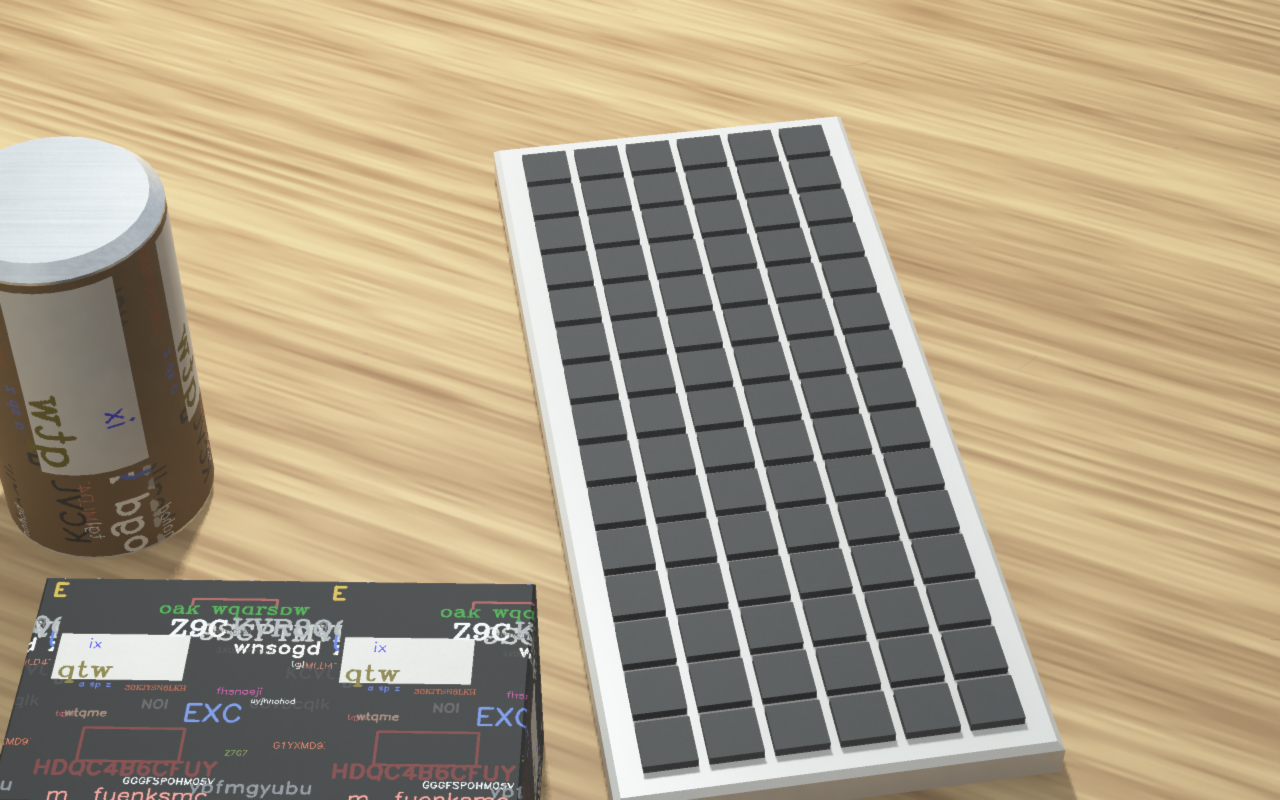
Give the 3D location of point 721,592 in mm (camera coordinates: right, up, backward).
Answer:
(25, -58, -741)

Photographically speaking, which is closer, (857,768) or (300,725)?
(300,725)

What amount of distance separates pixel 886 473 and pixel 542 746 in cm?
14.8

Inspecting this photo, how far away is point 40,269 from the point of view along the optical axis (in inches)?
27.24

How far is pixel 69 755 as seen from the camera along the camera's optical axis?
63.3cm

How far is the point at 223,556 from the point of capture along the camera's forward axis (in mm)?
776

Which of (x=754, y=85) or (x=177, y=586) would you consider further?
(x=754, y=85)

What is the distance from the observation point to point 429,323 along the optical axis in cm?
85.5

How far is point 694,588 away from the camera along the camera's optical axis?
74.2cm

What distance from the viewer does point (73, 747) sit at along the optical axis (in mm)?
635

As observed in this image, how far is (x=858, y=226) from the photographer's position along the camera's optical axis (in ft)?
2.853

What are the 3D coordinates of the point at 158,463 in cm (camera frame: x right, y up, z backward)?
(-14.7, -1.9, -75.5)

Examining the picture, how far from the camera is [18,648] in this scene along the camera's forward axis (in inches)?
29.50

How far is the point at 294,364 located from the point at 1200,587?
12.18 inches

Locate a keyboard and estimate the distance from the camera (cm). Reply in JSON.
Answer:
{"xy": [759, 478], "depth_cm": 77.6}

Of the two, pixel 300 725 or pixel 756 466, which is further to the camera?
pixel 756 466

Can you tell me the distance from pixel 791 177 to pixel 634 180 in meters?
0.057

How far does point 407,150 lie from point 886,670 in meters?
0.311
